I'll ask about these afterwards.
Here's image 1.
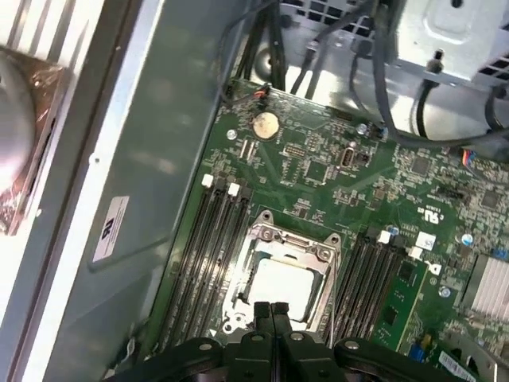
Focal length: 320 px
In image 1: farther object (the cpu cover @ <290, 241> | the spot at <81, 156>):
The cpu cover @ <290, 241>.
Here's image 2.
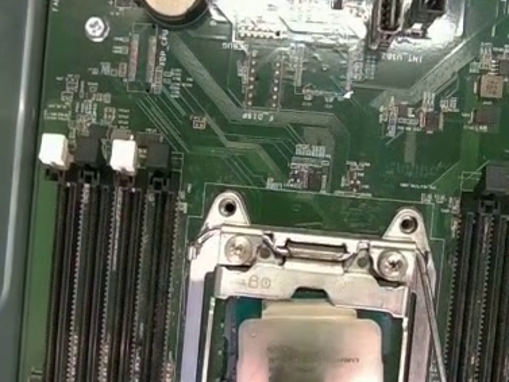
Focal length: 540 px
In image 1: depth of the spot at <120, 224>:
15.0 cm.
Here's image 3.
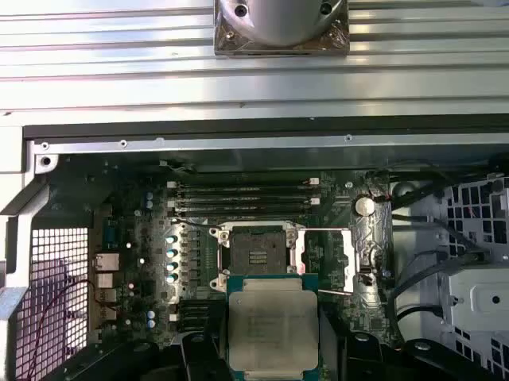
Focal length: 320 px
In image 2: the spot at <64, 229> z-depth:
16.8 cm.
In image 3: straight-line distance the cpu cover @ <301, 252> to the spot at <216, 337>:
22.6 cm.
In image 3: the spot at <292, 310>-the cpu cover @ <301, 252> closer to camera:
The spot at <292, 310>.
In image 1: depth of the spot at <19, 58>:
27.1 cm.
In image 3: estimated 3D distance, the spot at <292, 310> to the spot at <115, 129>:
14.9 cm.
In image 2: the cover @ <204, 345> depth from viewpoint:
16.4 cm.
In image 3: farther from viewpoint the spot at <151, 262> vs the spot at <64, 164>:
The spot at <151, 262>.
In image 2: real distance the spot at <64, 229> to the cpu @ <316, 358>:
8.7 cm.
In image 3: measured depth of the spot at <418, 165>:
32.2 cm.
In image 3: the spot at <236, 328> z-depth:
15.4 cm.
